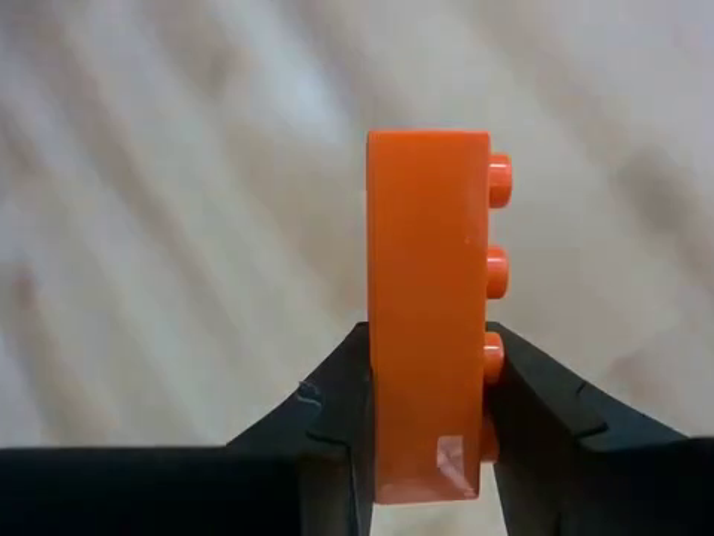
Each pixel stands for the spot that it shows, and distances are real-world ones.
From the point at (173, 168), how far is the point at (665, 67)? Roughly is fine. 0.24 m
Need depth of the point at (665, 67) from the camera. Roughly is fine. It's 0.19 m away.
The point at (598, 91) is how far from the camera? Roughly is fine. Approximately 0.20 m.
